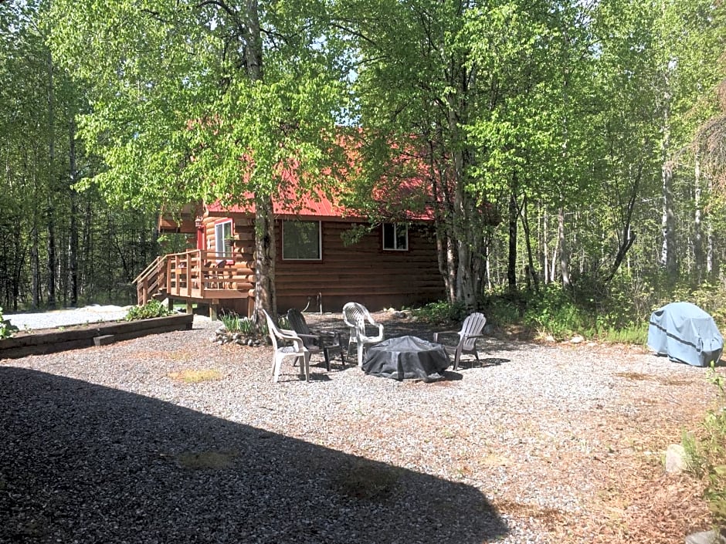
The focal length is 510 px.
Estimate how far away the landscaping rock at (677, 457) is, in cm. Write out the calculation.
Opposite edges: (675, 443), (675, 475)
True size ≈ 24.8 cm
Size in pixels = 475 − 443 = 32 px
Depth = focal length × true size / size in pixels = 510 × 24.8 / 32 = 395.2 cm
